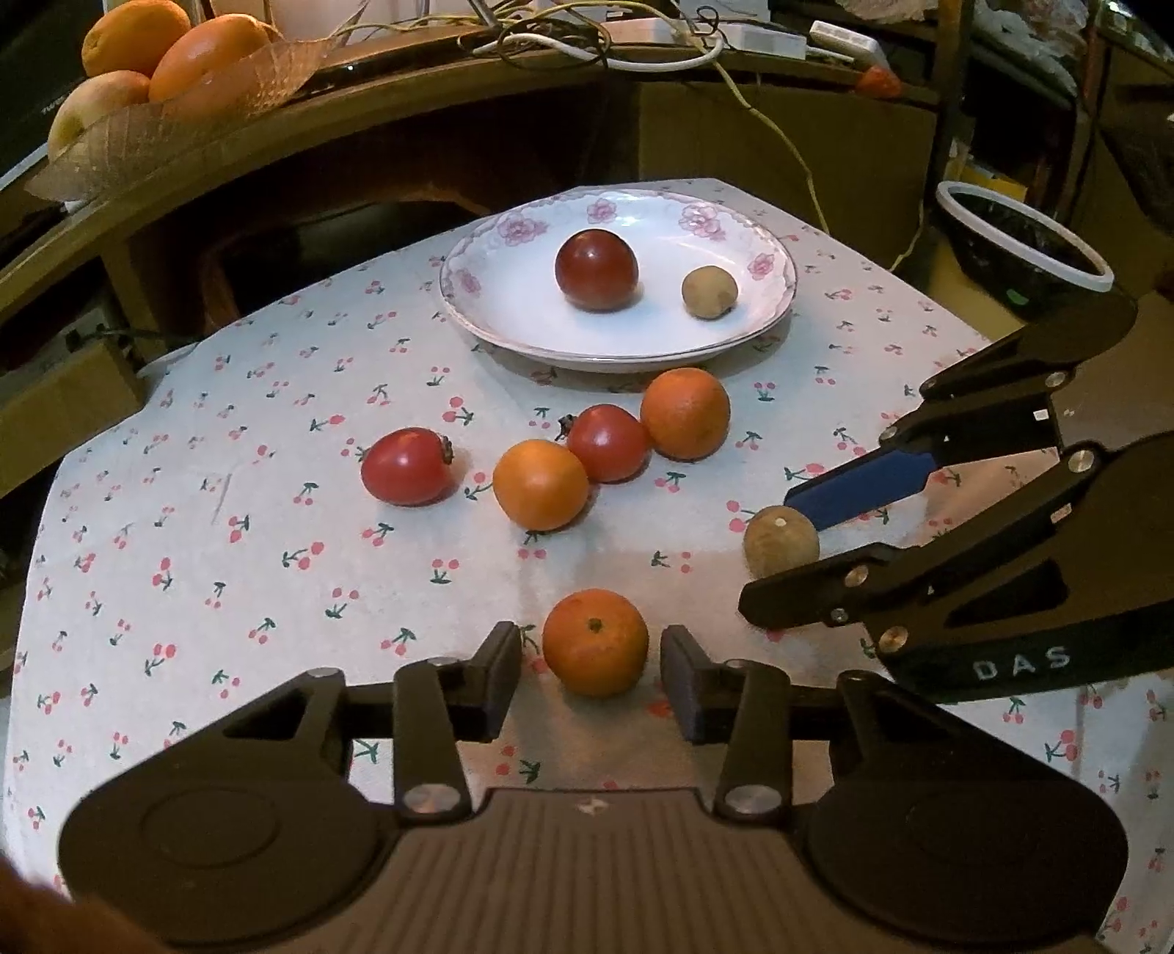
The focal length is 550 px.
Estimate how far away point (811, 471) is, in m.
0.205
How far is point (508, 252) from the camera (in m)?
0.289
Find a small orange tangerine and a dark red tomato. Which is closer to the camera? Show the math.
Small orange tangerine: pixel (594, 643), depth ≈ 14.5 cm
Dark red tomato: pixel (596, 268), depth ≈ 24.3 cm
Compare the depths: 14.5 < 24.3
Answer: small orange tangerine
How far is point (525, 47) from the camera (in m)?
0.295
